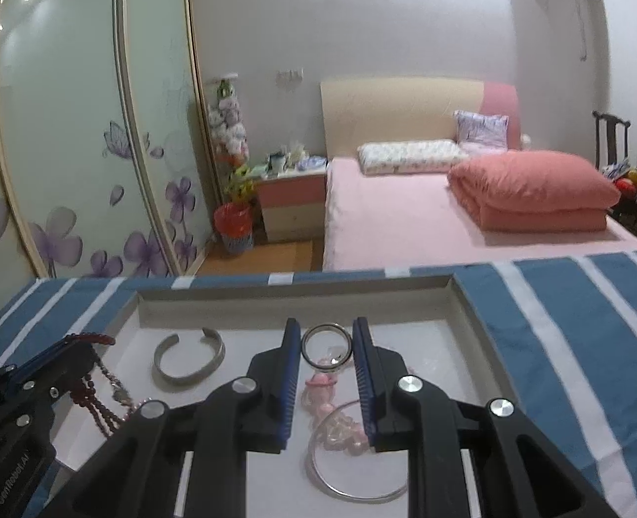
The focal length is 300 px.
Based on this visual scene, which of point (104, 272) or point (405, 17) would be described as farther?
point (405, 17)

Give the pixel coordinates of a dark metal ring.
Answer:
[327,347]

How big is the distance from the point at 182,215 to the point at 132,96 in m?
0.795

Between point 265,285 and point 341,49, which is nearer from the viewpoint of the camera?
point 265,285

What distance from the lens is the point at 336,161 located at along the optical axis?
200.0 centimetres

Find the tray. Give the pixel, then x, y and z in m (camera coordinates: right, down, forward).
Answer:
[294, 288], at (-0.022, 0.027, 0.272)

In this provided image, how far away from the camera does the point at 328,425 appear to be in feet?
0.575

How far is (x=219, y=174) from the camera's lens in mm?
2082

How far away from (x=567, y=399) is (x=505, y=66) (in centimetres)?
244.8

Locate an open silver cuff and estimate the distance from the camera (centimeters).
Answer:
(189, 360), 24.1 centimeters

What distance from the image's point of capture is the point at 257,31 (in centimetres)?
165.4

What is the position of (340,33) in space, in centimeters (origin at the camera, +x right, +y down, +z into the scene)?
(14.0, -152.4, 164.7)

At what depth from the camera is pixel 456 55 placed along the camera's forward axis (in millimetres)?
1637

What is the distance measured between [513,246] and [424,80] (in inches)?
56.30

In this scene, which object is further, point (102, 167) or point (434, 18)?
point (434, 18)

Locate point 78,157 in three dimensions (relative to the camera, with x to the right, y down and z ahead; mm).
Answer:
(-972, -403, 889)

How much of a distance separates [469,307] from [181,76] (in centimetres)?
213.1

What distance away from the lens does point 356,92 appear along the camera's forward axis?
1.804 m

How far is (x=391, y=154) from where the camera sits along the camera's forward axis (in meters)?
1.680

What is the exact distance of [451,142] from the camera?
1.807 m
